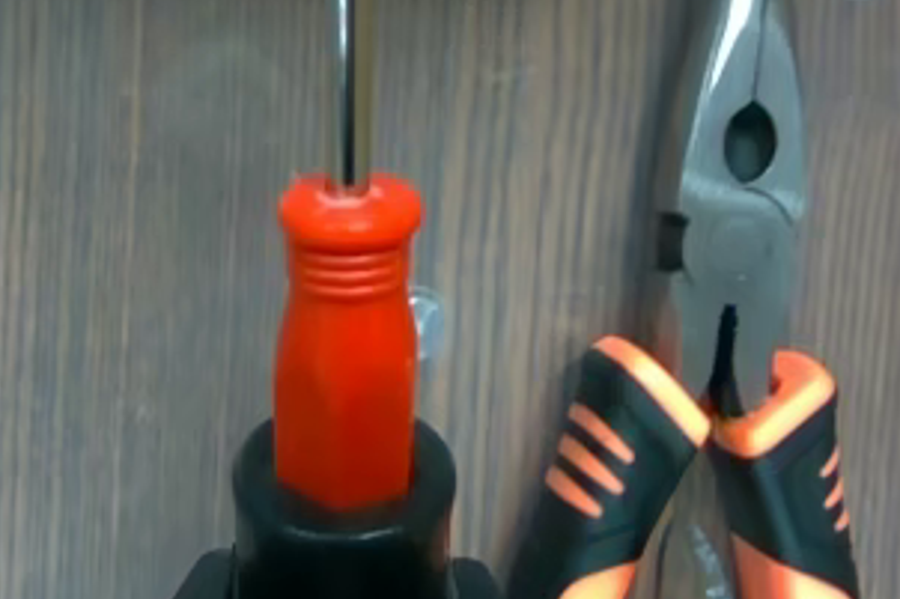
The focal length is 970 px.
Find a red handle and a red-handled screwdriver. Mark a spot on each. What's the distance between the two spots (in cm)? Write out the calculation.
Red handle: pixel (344, 350), depth: about 7.1 cm
Red-handled screwdriver: pixel (353, 210), depth: about 7.2 cm
Gap in the image plane: about 1.0 cm
Depth gap = 7.2 - 7.1 = 0.1 cm
Straight-line distance = sqrt(gap in the image plane^2 + depth gap^2) = sqrt(1.0^2 + 0.1^2) = 1.0 cm
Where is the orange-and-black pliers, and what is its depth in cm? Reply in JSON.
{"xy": [743, 397], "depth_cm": 13.3}
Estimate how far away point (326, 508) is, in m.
0.07
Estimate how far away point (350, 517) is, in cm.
7.3
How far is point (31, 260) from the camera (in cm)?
13.6
